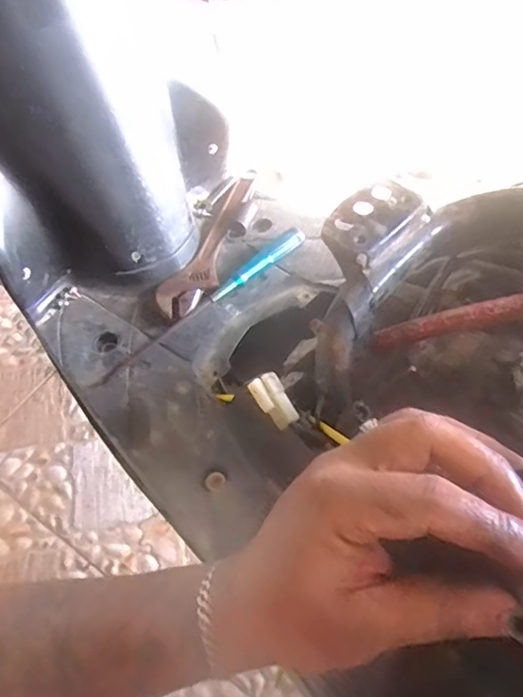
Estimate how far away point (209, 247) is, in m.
0.776
